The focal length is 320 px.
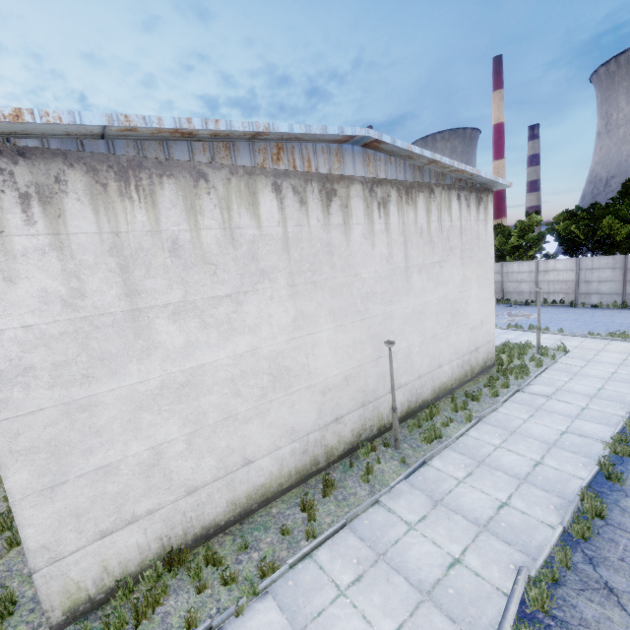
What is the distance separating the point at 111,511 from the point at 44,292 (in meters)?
4.09

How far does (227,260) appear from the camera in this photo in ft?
22.3

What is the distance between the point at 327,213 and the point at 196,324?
14.4 feet

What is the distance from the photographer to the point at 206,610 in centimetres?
554

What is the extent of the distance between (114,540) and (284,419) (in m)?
3.96

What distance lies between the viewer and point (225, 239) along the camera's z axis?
22.1 feet

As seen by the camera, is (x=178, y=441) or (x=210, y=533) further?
(x=210, y=533)

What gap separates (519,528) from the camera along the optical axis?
645 cm

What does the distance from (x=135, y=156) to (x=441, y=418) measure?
11225 mm

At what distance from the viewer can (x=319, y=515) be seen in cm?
734

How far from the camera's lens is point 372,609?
17.3 ft

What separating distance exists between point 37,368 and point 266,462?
5.02 m

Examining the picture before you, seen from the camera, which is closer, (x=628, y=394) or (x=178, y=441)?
(x=178, y=441)

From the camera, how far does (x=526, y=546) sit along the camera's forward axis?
19.8ft

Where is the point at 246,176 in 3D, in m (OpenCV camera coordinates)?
(-1.50, -3.03, 6.91)

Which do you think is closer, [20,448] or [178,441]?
[20,448]

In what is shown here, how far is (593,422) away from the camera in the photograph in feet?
31.7

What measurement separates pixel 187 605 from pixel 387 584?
3610mm

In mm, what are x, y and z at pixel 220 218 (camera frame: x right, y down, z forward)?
(-1998, -2039, 6625)

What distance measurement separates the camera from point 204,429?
6.74 meters

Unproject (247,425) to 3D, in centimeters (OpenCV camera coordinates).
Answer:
(-157, 258, 734)

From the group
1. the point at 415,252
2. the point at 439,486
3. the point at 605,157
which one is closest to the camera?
the point at 439,486

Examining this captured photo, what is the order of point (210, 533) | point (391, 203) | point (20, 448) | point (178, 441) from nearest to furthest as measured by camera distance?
point (20, 448)
point (178, 441)
point (210, 533)
point (391, 203)
